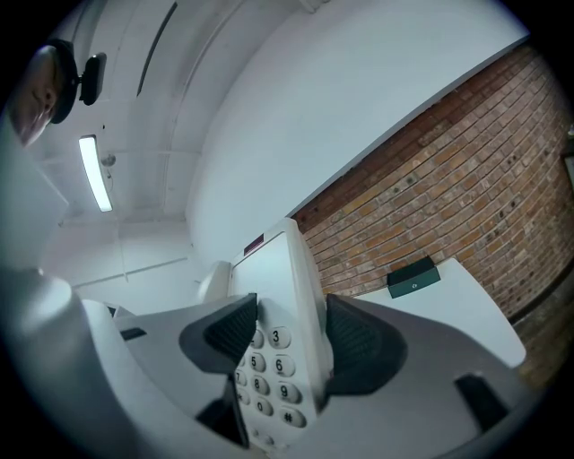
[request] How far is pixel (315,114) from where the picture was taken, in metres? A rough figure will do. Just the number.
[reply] 0.63
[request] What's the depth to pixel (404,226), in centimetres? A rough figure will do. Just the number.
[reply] 58
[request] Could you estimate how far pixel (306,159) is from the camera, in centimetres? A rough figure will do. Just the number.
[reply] 72
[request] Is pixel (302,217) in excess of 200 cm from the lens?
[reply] No.
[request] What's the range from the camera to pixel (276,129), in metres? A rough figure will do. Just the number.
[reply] 0.80
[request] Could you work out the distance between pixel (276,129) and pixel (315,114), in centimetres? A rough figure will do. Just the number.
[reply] 29
